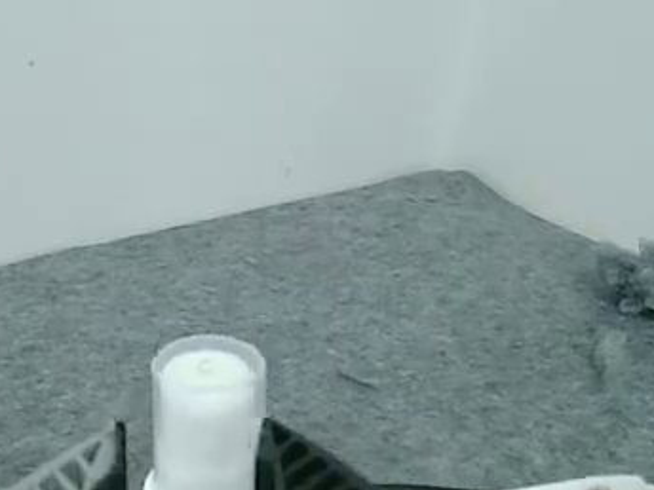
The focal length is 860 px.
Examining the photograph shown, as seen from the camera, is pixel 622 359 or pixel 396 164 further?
pixel 396 164

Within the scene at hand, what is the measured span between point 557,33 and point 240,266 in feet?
1.171

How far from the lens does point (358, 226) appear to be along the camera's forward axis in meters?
0.718

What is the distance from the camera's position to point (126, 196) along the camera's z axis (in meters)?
0.616

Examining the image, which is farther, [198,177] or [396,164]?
[396,164]

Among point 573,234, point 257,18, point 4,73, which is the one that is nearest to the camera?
point 4,73

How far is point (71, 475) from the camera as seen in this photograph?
112 millimetres

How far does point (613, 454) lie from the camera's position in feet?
1.608

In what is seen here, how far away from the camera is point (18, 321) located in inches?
19.60

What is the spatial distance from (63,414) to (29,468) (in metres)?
0.044

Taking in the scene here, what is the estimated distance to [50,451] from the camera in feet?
1.311

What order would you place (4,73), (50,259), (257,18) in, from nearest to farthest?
(4,73), (50,259), (257,18)

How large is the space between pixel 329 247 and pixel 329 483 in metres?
0.557

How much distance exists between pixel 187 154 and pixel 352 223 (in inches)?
6.24

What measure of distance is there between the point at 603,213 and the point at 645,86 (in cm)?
11.1

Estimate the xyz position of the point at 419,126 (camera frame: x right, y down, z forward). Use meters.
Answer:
(0.086, -0.112, 0.837)

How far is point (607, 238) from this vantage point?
2.554 ft

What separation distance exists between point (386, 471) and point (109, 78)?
31.4cm

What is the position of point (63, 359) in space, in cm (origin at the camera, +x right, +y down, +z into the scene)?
(-14.9, 6.5, 47.2)

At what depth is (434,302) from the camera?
620 millimetres

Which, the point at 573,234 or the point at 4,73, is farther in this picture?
the point at 573,234

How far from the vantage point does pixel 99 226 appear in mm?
609

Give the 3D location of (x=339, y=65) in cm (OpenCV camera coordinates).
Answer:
(0.9, -14.7, 72.2)
